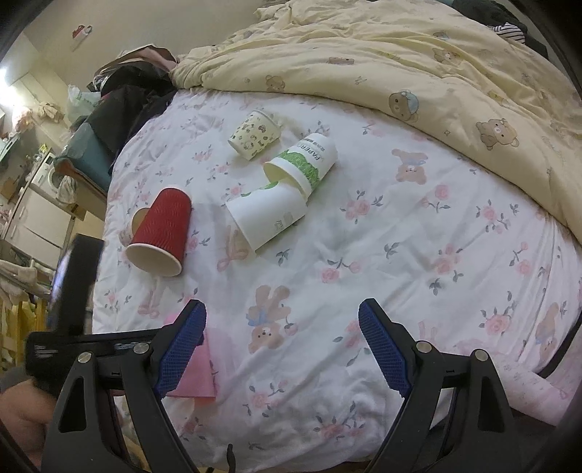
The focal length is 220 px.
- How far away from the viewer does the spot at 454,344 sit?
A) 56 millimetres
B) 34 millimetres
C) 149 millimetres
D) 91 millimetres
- C)
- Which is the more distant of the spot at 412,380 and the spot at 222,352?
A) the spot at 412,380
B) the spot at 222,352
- B)
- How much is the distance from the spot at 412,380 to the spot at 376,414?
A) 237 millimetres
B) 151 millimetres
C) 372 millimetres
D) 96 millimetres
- B)
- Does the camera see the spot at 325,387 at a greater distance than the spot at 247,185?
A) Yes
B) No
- B)
